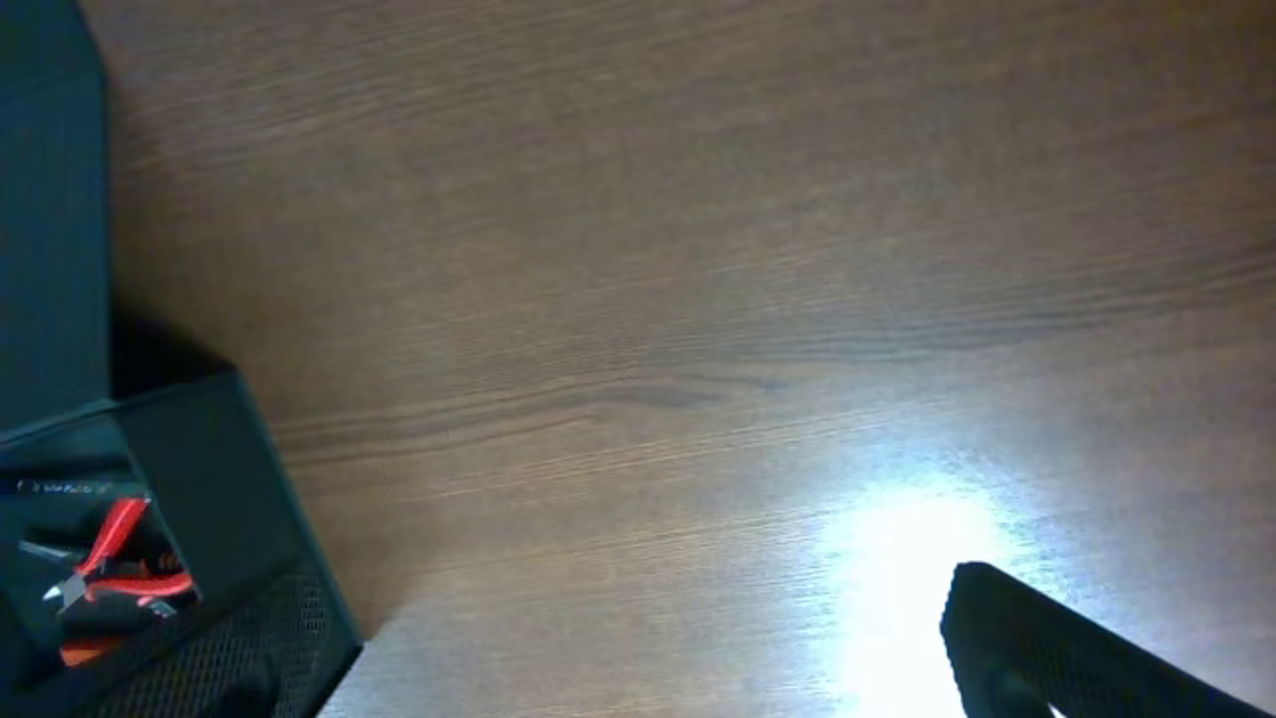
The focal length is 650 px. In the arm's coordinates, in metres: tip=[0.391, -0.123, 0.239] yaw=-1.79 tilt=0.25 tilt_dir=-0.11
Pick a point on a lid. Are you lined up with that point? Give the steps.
Lid: pixel (54, 252)
Where the gripper would land: (648, 336)
Gap right in the picture ≈ -0.274 m
Gap up in the picture ≈ 0.043 m
Picture right, in the arm's axes = (cos(yaw), sin(yaw)) = (cos(-1.79), sin(-1.79)) = (-0.217, -0.976)
Picture up, in the arm's axes = (-sin(yaw), cos(yaw)) = (0.976, -0.217)
Move = gap right × picture right + gap up × picture up = -0.274 × (-0.217, -0.976) + 0.043 × (0.976, -0.217) = (0.101, 0.258) m
New position = tip + move = (0.391, -0.123) + (0.101, 0.258) = (0.492, 0.135) m
Distance to move = √(0.101² + 0.258²) = 0.277 m
Lined up (within 0.02 m)? 0.277 ≥ 0.02, so no
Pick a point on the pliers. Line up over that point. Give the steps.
Pliers: pixel (152, 587)
Where the gripper would land: (648, 336)
Gap right in the picture ≈ -0.271 m
Gap up in the picture ≈ -0.138 m
Picture right, in the arm's axes = (cos(yaw), sin(yaw)) = (cos(-1.79), sin(-1.79)) = (-0.217, -0.976)
Picture up, in the arm's axes = (-sin(yaw), cos(yaw)) = (0.976, -0.217)
Move = gap right × picture right + gap up × picture up = -0.271 × (-0.217, -0.976) + (-0.138) × (0.976, -0.217) = (-0.076, 0.294) m
New position = tip + move = (0.391, -0.123) + (-0.076, 0.294) = (0.315, 0.171) m
Distance to move = √((-0.076)² + 0.294²) = 0.304 m
Lined up before moving (within 0.02 m)? 0.304 ≥ 0.02, so no
